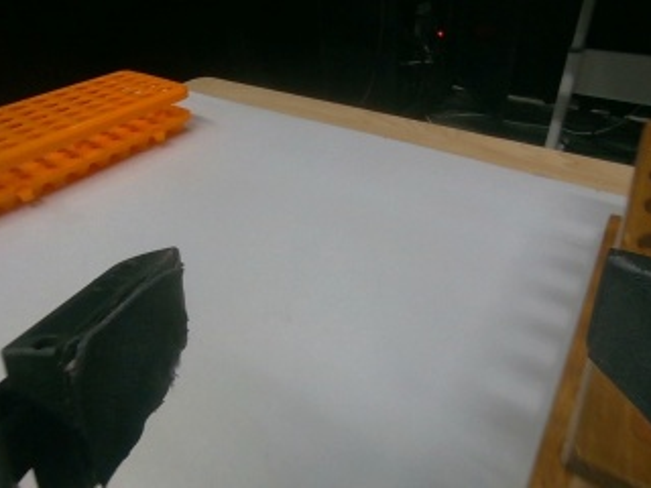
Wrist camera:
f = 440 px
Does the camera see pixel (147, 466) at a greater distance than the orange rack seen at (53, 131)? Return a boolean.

False

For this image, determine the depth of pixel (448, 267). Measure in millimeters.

About 292mm

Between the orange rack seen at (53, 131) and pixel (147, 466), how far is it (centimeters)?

About 32.6cm

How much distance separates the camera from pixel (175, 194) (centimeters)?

About 39.1cm

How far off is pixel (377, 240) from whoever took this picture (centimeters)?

About 32.0cm

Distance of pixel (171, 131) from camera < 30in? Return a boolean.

True

